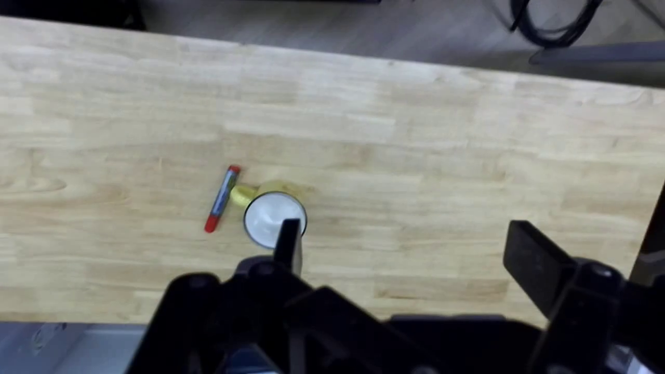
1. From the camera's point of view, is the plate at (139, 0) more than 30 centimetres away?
I can't tell, because I don't see any plate.
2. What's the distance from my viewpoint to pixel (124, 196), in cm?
63.4 centimetres
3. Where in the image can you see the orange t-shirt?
I can't spot any orange t-shirt.
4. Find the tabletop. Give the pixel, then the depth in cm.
(415, 156), 66.1 centimetres
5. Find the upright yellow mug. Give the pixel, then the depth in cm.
(270, 216), 58.5 centimetres
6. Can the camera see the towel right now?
no
